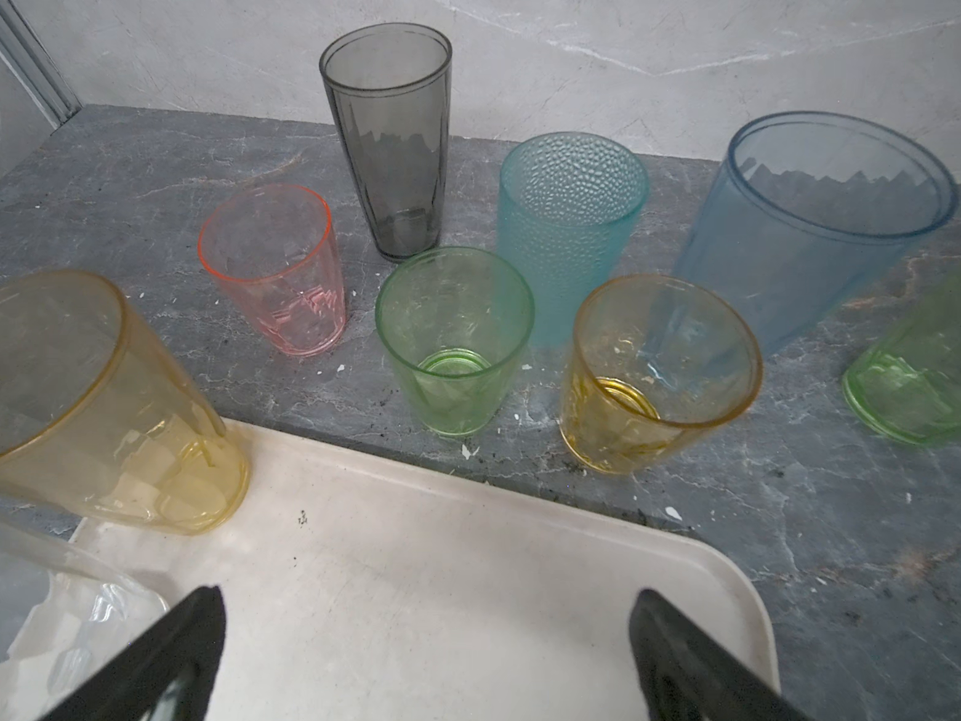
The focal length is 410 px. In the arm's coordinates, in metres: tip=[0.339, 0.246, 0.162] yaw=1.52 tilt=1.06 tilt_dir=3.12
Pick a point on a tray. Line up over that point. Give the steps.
Tray: pixel (429, 598)
Going straight down, the gripper lands at: (450, 642)
Gap right in the picture ≈ -0.011 m
Gap up in the picture ≈ 0.018 m
Picture right, in the arm's axes = (cos(yaw), sin(yaw)) = (cos(1.52), sin(1.52)) = (0.051, 0.999)
Picture up, in the arm's axes = (-sin(yaw), cos(yaw)) = (-0.999, 0.051)
Move = gap right × picture right + gap up × picture up = -0.011 × (0.051, 0.999) + 0.018 × (-0.999, 0.051) = (-0.019, -0.010) m
Target = tip + move = (0.339, 0.246) + (-0.019, -0.010) = (0.320, 0.236) m
Length of the move = √((-0.019)² + (-0.010)²) = 0.021 m
Lined up before moving (within 0.02 m)? 0.021 ≥ 0.02, so no
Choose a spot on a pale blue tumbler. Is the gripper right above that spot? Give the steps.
Pale blue tumbler: pixel (803, 221)
Going straight down, the gripper lands at: (450, 642)
Gap right in the picture ≈ 0.146 m
Gap up in the picture ≈ 0.126 m
Picture right, in the arm's axes = (cos(yaw), sin(yaw)) = (cos(1.52), sin(1.52)) = (0.051, 0.999)
Picture up, in the arm's axes = (-sin(yaw), cos(yaw)) = (-0.999, 0.051)
Move = gap right × picture right + gap up × picture up = 0.146 × (0.051, 0.999) + 0.126 × (-0.999, 0.051) = (-0.118, 0.152) m
Target = tip + move = (0.339, 0.246) + (-0.118, 0.152) = (0.221, 0.398) m
Length of the move = √((-0.118)² + 0.152²) = 0.192 m
Lined up (within 0.02 m)? 0.192 ≥ 0.02, so no
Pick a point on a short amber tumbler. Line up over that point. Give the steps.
Short amber tumbler: pixel (15, 378)
Going straight down, the gripper lands at: (450, 642)
Gap right in the picture ≈ -0.180 m
Gap up in the picture ≈ 0.084 m
Picture right, in the arm's axes = (cos(yaw), sin(yaw)) = (cos(1.52), sin(1.52)) = (0.051, 0.999)
Picture up, in the arm's axes = (-sin(yaw), cos(yaw)) = (-0.999, 0.051)
Move = gap right × picture right + gap up × picture up = -0.180 × (0.051, 0.999) + 0.084 × (-0.999, 0.051) = (-0.093, -0.176) m
Target = tip + move = (0.339, 0.246) + (-0.093, -0.176) = (0.246, 0.070) m
Length of the move = √((-0.093)² + (-0.176)²) = 0.199 m
Lined up before moving (within 0.02 m)? 0.199 ≥ 0.02, so no
